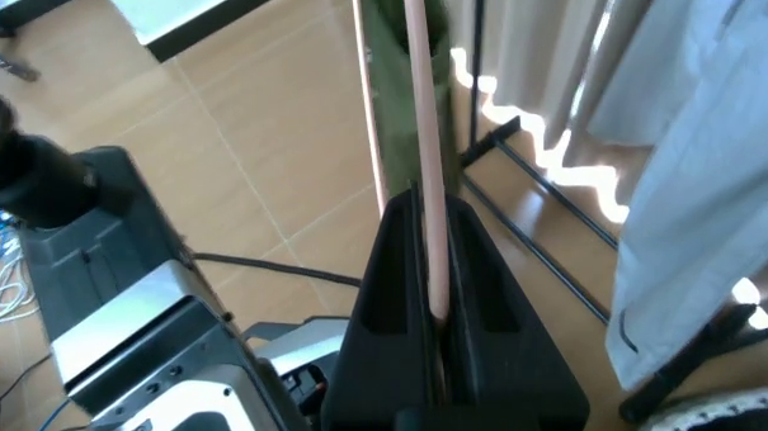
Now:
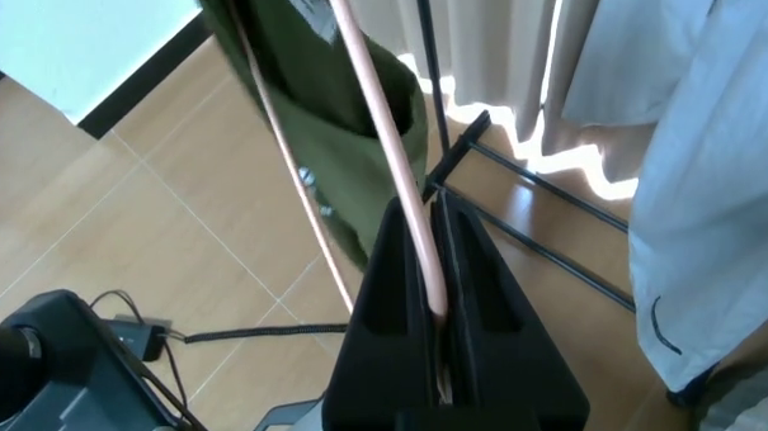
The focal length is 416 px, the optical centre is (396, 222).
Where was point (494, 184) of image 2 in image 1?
[509, 185]
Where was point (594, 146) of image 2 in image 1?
[612, 168]
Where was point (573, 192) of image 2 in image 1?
[582, 208]
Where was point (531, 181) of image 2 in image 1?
[545, 190]
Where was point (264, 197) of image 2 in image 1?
[296, 147]
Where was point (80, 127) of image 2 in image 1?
[147, 48]
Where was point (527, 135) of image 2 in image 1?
[552, 145]
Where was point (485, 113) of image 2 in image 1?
[517, 118]
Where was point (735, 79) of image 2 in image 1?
[710, 81]
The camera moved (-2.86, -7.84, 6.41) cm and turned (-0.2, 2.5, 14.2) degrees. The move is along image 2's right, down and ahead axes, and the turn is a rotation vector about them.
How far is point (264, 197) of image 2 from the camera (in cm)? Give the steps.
Match in image 1: (296, 147)
Lens distortion: small
Without the rotation = (296, 147) rotated by (0.2, -2.5, -14.2) degrees = (261, 174)
Parallax in y = 174 - 197 = -23 px
Pixels from centre = 174 - 222 = -48 px
Depth = (focal length * move down - pixels from centre * move ahead) / parallax = (416 * (-7.84) - (-48) * 6.41) / (-23) = (-3261.44 - (-307.68)) / (-23) = -2953.76 / (-23) = 128.4 cm
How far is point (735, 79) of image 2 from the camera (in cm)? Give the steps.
Match in image 1: (710, 81)
Lens distortion: small
Without the rotation = (710, 81) rotated by (0.2, -2.5, -14.2) degrees = (640, 15)
Parallax in x = 640 - 735 = -95 px
Pixels from centre = 640 - 396 = 244 px
Depth = (focal length * move right - pixels from centre * move ahead) / parallax = (416 * (-2.86) - 244 * 6.41) / (-95) = (-1189.76 - 1564.04) / (-95) = -2753.8 / (-95) = 29.0 cm
